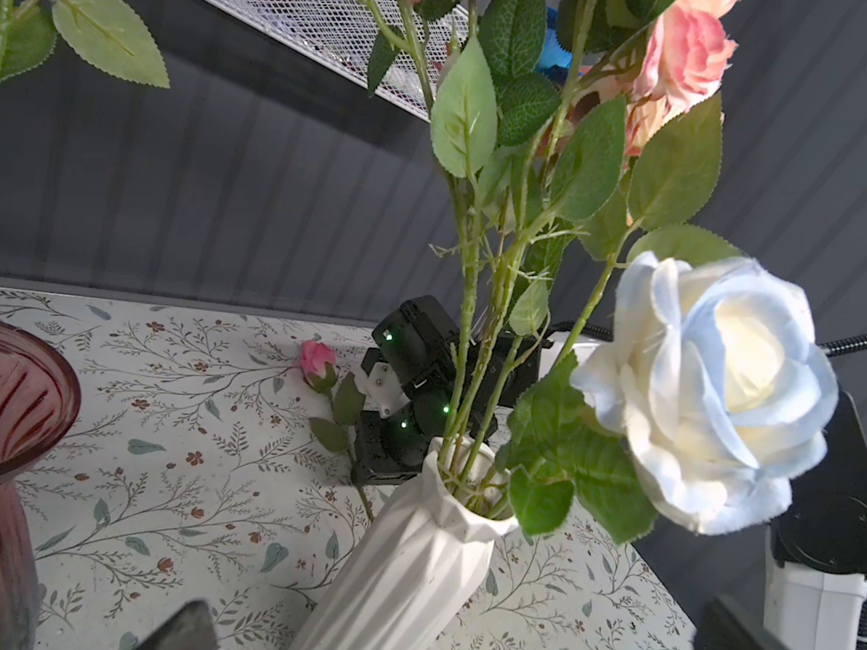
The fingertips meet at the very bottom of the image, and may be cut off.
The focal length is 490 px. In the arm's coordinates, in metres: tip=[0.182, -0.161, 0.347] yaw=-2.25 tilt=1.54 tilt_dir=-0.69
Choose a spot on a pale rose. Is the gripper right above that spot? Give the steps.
Pale rose: pixel (714, 384)
Where the gripper would land: below the image
Error right in the image ~ 0.055 m
Error up in the image ~ 0.055 m
Image right, in the arm's axes = (cos(yaw), sin(yaw)) = (cos(-2.25), sin(-2.25)) = (-0.628, -0.778)
Image up, in the arm's axes = (-sin(yaw), cos(yaw)) = (0.778, -0.628)
Move = error right * image right + error up * image up = 0.055 * (-0.628, -0.778) + 0.055 * (0.778, -0.628) = (0.008, -0.077) m
Goal = tip + move = (0.182, -0.161) + (0.008, -0.077) = (0.190, -0.238) m
Length of the move = sqrt(0.008**2 + (-0.077)**2) = 0.077 m
Lined up (within 0.02 m)? 0.077 >= 0.02, so no
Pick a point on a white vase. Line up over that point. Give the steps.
White vase: pixel (413, 571)
Where the gripper would land: below the image
Error right in the image ~ 0.057 m
Error up in the image ~ 0.139 m
Image right, in the arm's axes = (cos(yaw), sin(yaw)) = (cos(-2.25), sin(-2.25)) = (-0.628, -0.778)
Image up, in the arm's axes = (-sin(yaw), cos(yaw)) = (0.778, -0.628)
Move = error right * image right + error up * image up = 0.057 * (-0.628, -0.778) + 0.139 * (0.778, -0.628) = (0.072, -0.132) m
Goal = tip + move = (0.182, -0.161) + (0.072, -0.132) = (0.254, -0.293) m
Length of the move = sqrt(0.072**2 + (-0.132)**2) = 0.150 m
Lined up to begin with (within 0.02 m)? 0.150 >= 0.02, so no
